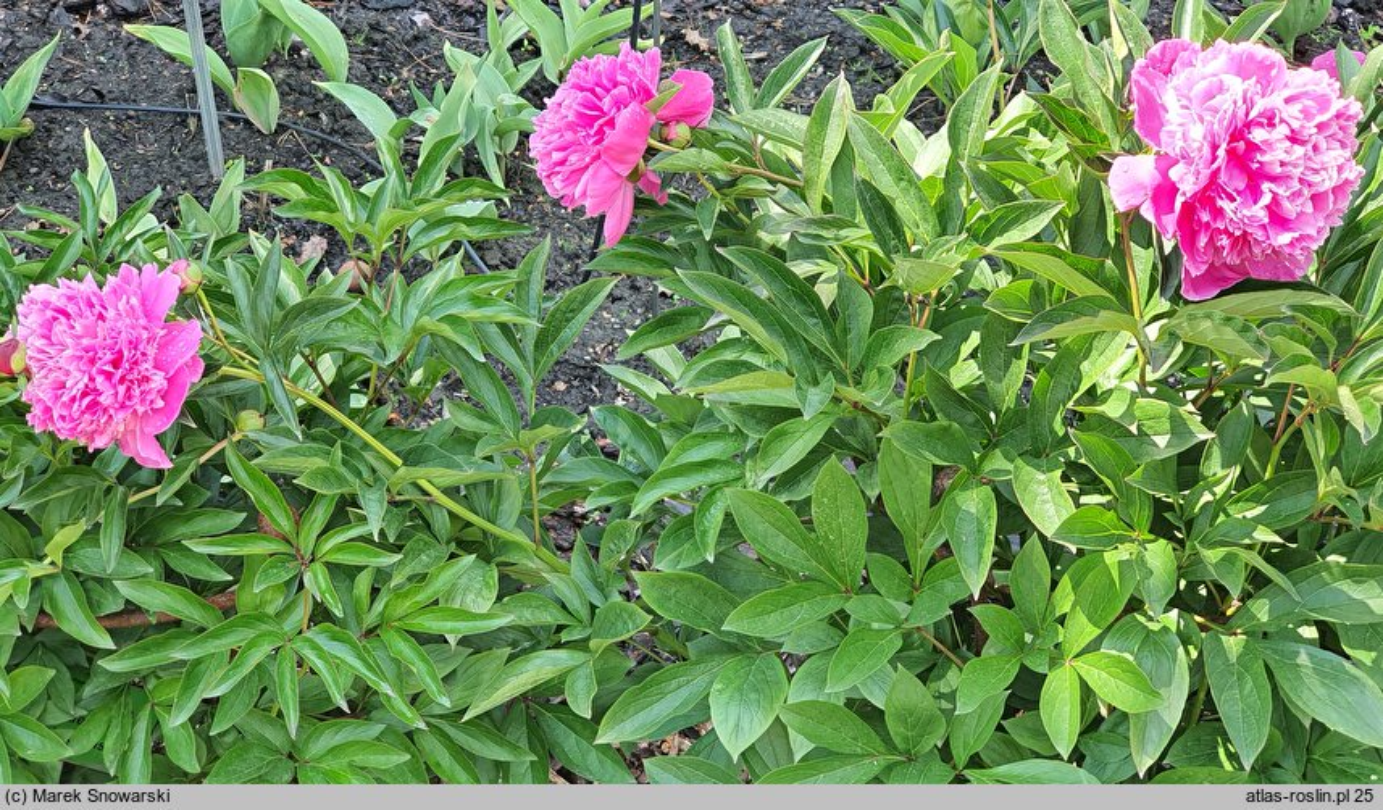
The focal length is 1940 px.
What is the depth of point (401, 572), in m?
1.107
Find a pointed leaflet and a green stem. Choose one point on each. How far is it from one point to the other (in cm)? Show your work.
Pointed leaflet: pixel (825, 139), depth ≈ 105.7 cm
Green stem: pixel (380, 450), depth ≈ 112.3 cm
Difference in the image plane ≈ 30.6 cm
Depth difference = 112.3 - 105.7 = 6.6 cm
Distance = √(difference in the image plane² + depth difference²) = √(30.6² + 6.6²) = 31.3 cm
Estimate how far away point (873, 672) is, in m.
1.024
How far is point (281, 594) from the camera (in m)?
1.106
